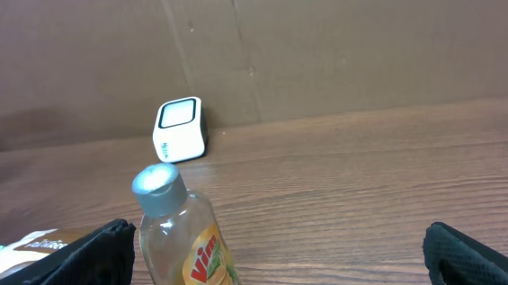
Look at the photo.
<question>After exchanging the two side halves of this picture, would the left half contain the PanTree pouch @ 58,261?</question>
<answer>no</answer>
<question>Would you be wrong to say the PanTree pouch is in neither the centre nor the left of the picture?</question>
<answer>yes</answer>
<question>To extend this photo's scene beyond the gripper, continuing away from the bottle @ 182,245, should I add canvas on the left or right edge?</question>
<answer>right</answer>
